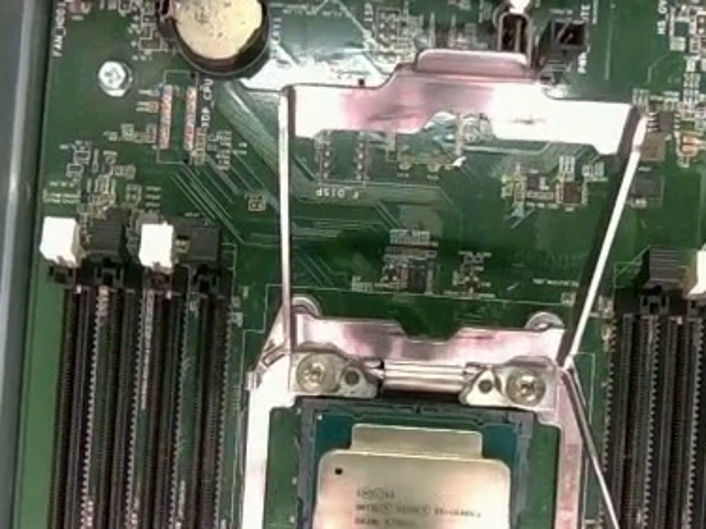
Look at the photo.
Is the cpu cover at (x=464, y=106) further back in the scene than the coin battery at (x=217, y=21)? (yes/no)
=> No
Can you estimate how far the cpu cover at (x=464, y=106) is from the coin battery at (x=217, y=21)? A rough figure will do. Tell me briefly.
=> Around 7 centimetres, point to point.
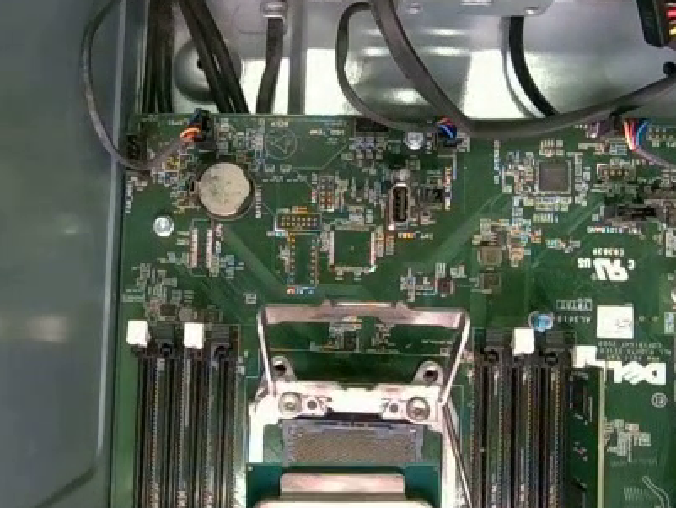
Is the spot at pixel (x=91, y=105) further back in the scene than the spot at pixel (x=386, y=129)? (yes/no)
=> No
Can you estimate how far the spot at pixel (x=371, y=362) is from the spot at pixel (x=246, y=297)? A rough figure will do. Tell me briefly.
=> Around 5 centimetres, point to point.
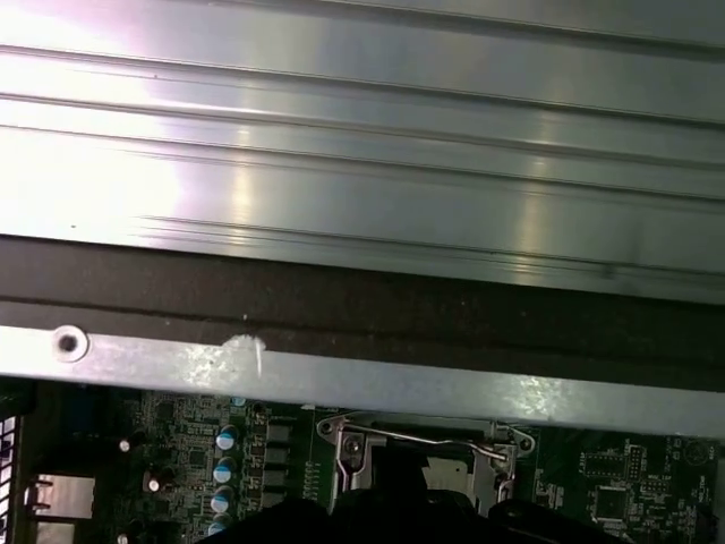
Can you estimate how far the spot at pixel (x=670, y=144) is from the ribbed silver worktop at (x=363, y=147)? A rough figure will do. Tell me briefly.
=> Around 16 centimetres, point to point.
